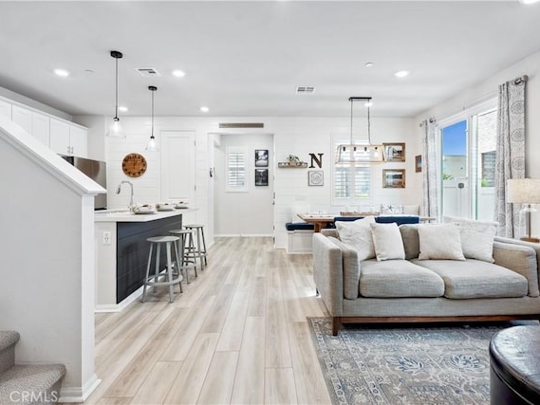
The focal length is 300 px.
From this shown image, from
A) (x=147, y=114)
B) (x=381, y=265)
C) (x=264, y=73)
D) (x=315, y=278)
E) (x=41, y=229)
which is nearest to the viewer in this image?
(x=41, y=229)

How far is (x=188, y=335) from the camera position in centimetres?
252

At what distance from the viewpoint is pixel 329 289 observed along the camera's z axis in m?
2.49

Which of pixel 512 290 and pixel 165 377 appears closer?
pixel 165 377

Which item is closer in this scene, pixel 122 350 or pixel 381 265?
pixel 122 350

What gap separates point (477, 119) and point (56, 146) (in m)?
7.17

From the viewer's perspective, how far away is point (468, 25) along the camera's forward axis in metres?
2.86

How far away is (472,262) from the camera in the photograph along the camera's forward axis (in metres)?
2.79

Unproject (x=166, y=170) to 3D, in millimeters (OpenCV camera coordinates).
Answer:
(-2227, -698, 6502)

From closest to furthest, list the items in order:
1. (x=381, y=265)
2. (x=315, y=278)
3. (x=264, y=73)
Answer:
(x=381, y=265)
(x=315, y=278)
(x=264, y=73)

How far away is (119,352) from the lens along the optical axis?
2257 millimetres

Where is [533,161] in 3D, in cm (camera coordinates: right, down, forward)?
(316, -49, 348)

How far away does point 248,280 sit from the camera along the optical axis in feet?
13.6

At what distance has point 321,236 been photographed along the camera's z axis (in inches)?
121

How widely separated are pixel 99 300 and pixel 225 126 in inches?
172

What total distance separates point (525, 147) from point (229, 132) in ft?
16.7

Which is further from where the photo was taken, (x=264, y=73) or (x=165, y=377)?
(x=264, y=73)

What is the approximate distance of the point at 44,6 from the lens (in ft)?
8.78

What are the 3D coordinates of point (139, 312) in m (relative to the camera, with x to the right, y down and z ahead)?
(-1.32, 1.11, 3.05)

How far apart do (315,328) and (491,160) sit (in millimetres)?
3840

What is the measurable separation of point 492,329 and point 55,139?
6740mm

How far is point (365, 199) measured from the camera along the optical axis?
659 centimetres

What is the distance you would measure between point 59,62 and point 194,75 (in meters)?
1.61
